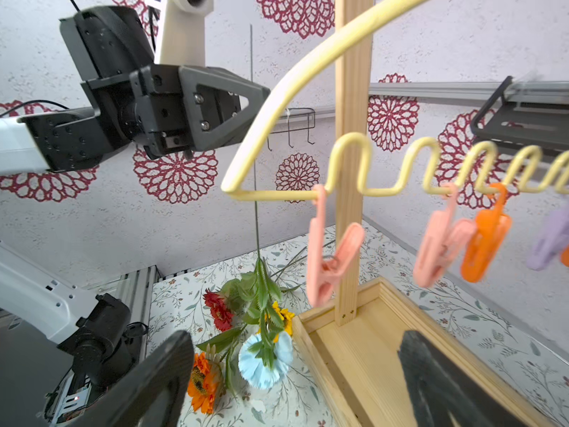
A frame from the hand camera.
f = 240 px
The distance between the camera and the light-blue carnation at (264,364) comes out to 344 millimeters.
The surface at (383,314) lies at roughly 524 millimeters from the camera.
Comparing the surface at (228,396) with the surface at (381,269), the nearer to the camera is the surface at (228,396).
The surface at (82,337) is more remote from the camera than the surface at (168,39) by 185 millimeters.
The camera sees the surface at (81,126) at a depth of 249 millimeters.
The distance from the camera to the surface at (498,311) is 522 millimeters.
